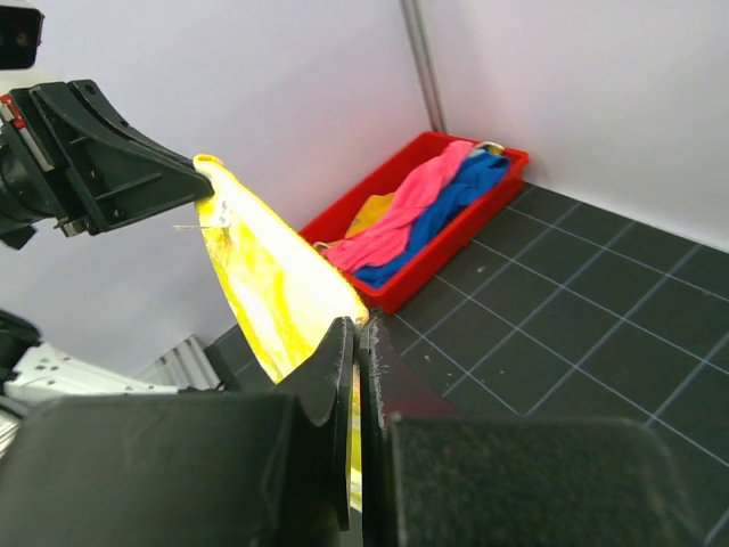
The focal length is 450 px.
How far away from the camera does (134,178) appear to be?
0.305 meters

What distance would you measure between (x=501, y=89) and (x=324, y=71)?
340 millimetres

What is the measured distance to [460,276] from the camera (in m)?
0.808

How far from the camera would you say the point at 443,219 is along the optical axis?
83.2 centimetres

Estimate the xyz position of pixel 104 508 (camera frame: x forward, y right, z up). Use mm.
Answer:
(29, -17, -15)

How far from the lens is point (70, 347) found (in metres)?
0.803

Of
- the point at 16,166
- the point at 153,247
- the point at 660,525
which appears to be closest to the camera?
the point at 660,525

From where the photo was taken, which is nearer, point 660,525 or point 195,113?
point 660,525

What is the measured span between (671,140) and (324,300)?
69.8 centimetres

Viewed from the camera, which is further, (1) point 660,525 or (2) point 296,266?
(2) point 296,266

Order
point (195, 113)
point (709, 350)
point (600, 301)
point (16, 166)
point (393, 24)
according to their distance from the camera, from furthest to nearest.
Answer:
1. point (393, 24)
2. point (195, 113)
3. point (600, 301)
4. point (709, 350)
5. point (16, 166)

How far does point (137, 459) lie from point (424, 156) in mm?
1067

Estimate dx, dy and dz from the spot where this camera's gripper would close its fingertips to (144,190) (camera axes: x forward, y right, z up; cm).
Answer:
(15.9, -15.2, 7.5)

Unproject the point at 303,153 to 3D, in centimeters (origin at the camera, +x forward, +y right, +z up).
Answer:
(89.7, -12.6, 24.1)

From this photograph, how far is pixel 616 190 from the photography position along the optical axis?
779 millimetres

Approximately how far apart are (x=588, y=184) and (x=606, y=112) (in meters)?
0.152

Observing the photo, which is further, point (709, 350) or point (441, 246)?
point (441, 246)

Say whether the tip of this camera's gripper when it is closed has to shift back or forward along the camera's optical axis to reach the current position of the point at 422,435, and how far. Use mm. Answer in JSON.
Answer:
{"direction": "back", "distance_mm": 107}

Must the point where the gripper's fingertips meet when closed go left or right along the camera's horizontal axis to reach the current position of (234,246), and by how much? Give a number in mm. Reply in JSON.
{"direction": "left", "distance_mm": 76}

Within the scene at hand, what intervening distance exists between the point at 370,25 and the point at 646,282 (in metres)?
0.672

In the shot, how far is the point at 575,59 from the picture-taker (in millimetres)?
688

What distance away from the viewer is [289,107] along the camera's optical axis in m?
0.839

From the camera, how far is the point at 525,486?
1.19 inches

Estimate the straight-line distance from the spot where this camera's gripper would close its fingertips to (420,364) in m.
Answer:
0.582

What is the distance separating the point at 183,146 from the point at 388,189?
0.446 meters

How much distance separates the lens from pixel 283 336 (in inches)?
8.02

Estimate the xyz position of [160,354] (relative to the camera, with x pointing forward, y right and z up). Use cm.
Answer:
(91.3, -42.4, -16.9)
